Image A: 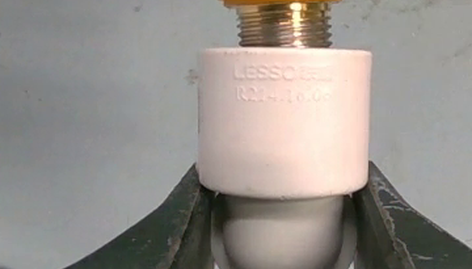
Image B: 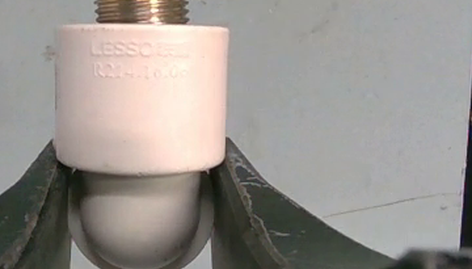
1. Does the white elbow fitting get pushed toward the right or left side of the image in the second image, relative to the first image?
left
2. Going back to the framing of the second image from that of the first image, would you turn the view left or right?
right
